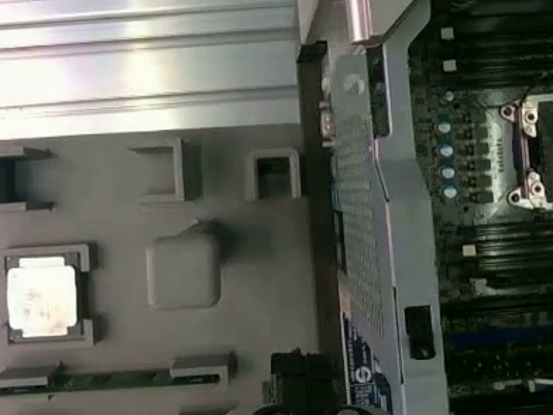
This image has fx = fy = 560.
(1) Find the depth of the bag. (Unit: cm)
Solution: not found
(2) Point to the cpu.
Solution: (45, 295)
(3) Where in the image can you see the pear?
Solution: can't see any pear
